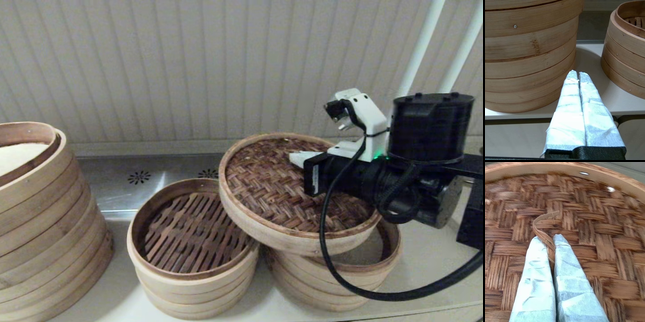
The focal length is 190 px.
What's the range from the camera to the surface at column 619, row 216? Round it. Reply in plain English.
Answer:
19 cm, roughly.
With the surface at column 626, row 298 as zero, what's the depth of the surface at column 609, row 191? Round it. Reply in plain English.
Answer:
Roughly 7 cm.
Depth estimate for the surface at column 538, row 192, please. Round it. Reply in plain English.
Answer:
The depth is 19 cm.
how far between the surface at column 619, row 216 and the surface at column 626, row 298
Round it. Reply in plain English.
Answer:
Just about 8 cm.
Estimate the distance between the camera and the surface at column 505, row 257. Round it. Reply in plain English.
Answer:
That's 15 cm.
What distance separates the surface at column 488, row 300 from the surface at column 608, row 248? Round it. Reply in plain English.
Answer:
They're about 10 cm apart.
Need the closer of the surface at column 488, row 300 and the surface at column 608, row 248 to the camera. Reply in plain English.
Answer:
It looks like the surface at column 488, row 300 is nearer.
